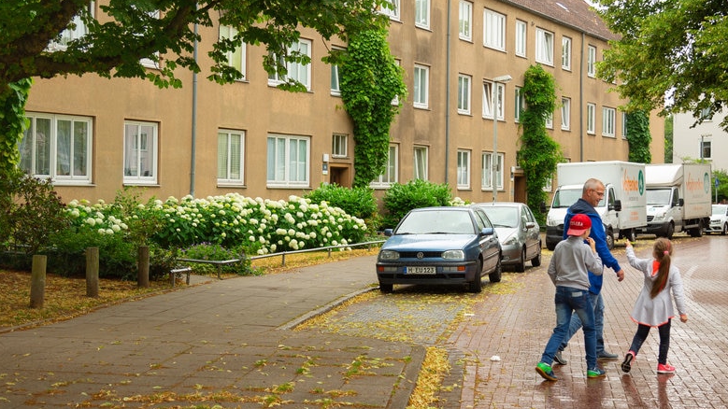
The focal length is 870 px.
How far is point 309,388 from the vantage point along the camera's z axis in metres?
7.10

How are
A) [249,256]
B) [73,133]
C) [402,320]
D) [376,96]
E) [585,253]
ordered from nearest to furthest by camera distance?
[585,253] → [402,320] → [249,256] → [73,133] → [376,96]

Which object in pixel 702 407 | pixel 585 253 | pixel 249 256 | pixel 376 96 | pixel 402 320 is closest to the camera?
pixel 702 407

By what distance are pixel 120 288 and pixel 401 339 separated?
602 cm

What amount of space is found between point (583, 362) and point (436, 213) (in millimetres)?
7912

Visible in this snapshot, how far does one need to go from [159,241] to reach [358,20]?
8987mm

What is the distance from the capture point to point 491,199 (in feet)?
128

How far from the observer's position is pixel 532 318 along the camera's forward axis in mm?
12198

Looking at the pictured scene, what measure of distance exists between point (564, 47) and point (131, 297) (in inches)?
1425

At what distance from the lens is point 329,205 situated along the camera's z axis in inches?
1020

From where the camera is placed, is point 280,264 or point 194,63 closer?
point 194,63

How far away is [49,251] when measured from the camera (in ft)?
50.8

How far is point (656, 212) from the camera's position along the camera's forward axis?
34.1 m

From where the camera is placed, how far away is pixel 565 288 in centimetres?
830

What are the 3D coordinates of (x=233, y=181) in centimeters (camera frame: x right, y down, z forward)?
(-390, -68, 2576)

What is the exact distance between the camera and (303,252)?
830 inches

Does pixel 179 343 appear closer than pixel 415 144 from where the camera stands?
Yes

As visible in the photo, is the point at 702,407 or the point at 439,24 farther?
the point at 439,24

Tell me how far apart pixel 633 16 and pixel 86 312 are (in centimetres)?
1782

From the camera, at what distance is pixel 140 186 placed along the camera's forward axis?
2307cm

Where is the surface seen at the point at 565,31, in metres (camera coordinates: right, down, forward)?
(10.52, -9.04, 45.10)

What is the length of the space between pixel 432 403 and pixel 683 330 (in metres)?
5.50

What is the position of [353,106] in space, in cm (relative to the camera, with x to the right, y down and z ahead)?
(-35, -330, 2921)
